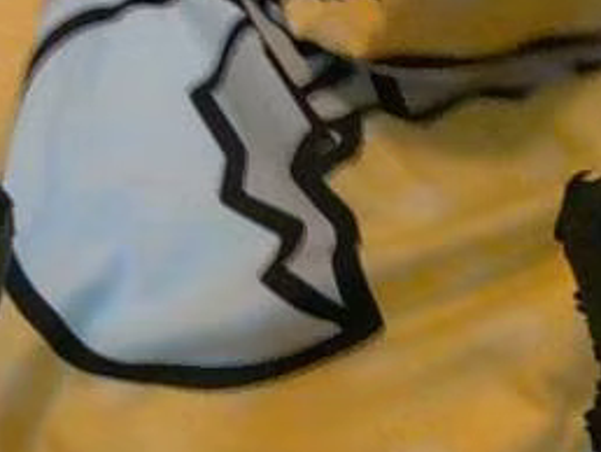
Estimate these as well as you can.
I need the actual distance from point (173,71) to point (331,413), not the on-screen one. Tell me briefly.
~10 centimetres

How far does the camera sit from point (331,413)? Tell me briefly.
It's about 19 centimetres away.

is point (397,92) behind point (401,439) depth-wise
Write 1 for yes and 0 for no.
1

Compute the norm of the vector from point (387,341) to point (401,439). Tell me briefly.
Roughly 2 centimetres in a straight line.

